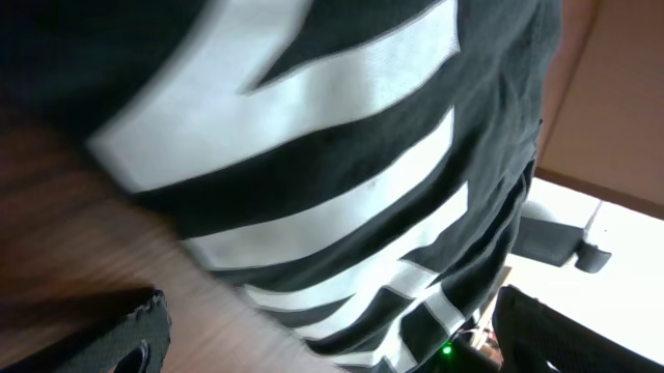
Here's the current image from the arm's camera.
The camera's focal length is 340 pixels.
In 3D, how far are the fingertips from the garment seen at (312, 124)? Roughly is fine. Roughly 5 cm.
